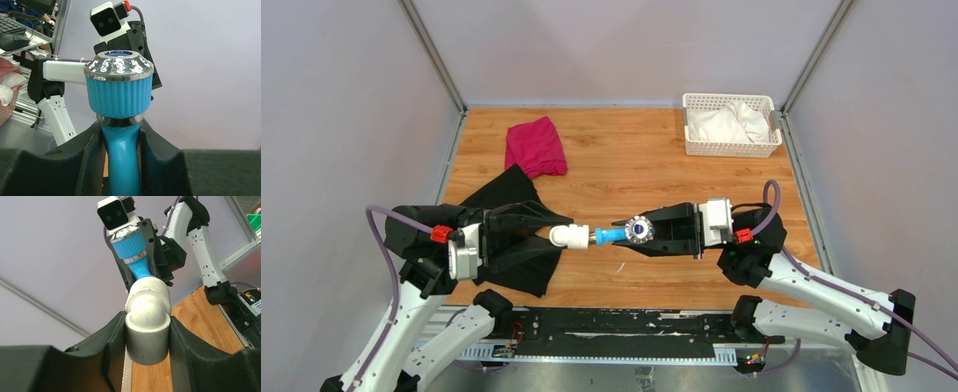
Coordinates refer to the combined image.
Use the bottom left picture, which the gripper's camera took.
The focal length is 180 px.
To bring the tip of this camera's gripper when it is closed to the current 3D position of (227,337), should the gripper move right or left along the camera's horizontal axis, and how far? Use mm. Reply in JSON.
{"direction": "right", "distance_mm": 312}

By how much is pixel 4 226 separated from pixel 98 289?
0.47m

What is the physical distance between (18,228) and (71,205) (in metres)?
0.26

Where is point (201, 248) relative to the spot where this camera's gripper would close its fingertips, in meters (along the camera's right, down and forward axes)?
(0.214, -0.164, 0.394)

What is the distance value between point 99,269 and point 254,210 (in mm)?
1604

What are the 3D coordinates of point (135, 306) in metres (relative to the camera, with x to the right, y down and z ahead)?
(0.004, 0.009, 0.124)

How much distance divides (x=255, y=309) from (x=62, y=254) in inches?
32.51

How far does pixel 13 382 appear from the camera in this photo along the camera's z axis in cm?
3.3

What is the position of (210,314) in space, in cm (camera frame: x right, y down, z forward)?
(32.3, 8.2, 67.9)

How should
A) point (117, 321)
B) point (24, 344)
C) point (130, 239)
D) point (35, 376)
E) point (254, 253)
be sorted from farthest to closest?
point (24, 344), point (254, 253), point (130, 239), point (117, 321), point (35, 376)

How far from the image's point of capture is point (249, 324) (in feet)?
1.71

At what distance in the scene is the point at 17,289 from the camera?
3.141ft

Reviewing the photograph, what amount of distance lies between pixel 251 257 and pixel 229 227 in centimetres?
16.6

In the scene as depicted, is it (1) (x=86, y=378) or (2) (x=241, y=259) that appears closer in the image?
(1) (x=86, y=378)

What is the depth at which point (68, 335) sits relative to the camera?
107.6 cm

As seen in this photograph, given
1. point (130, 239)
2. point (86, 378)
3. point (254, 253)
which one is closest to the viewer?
point (86, 378)

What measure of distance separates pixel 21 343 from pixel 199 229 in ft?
3.75

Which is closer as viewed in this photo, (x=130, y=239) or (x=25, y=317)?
(x=130, y=239)

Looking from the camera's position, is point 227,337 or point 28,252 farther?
point 28,252

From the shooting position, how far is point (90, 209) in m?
0.74

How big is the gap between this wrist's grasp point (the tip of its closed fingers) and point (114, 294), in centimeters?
81.4

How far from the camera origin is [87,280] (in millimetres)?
921

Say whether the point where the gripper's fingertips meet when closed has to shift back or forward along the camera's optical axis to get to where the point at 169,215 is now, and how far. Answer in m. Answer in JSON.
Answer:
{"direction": "forward", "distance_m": 0.356}

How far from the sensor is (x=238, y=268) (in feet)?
2.35

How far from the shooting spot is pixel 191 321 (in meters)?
0.74

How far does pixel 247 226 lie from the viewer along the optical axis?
0.72 m

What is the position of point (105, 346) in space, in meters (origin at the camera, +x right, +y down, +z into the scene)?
(-0.011, 0.024, 0.080)
